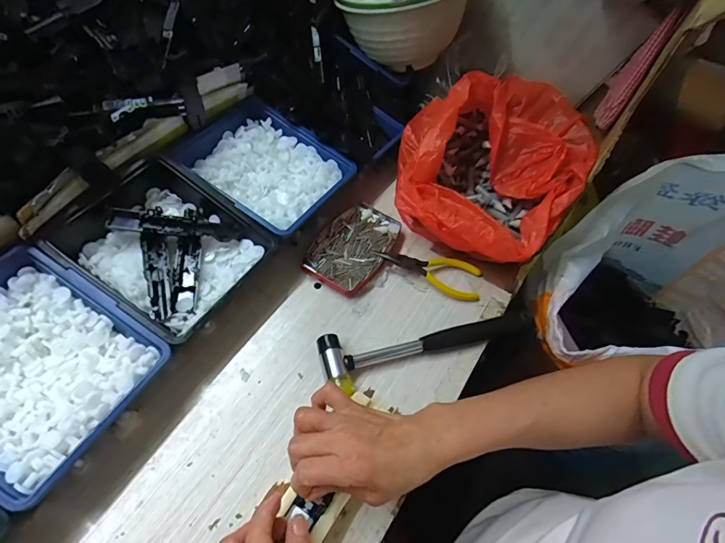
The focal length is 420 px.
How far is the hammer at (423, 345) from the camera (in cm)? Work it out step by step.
Opposite edges: (317, 349), (533, 324)
Physical span across the line of sight: about 21.9 cm
Apparent span = sqrt((533 - 317)^2 + (349 - 324)^2) = 217 px
Distance = focal length * physical span / apparent span = 420 * 21.9 / 217 = 42.4 cm
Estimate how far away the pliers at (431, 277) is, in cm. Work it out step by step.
Opposite edges: (374, 252), (479, 298)
Physical span across the line of sight: about 13.1 cm
Apparent span = sqrt((479 - 374)^2 + (298 - 252)^2) = 115 px
Distance = focal length * physical span / apparent span = 420 * 13.1 / 115 = 47.8 cm
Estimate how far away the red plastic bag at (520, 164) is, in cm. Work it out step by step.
Opposite edges: (398, 158), (597, 158)
Physical span across the line of sight: about 24.2 cm
Apparent span = 597 - 398 = 199 px
Distance = focal length * physical span / apparent span = 420 * 24.2 / 199 = 51.1 cm
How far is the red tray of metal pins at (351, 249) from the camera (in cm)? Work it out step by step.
Opposite edges: (375, 208), (326, 285)
Physical span across the line of sight: about 10.7 cm
Apparent span = sqrt((375 - 326)^2 + (285 - 208)^2) = 91 px
Distance = focal length * physical span / apparent span = 420 * 10.7 / 91 = 49.4 cm
